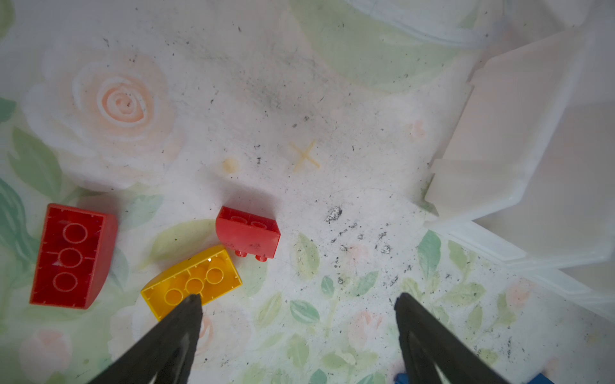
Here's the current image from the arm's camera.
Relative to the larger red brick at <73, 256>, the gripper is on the right.
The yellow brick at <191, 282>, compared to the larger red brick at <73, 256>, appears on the right side in the image.
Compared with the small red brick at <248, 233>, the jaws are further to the right in the image.
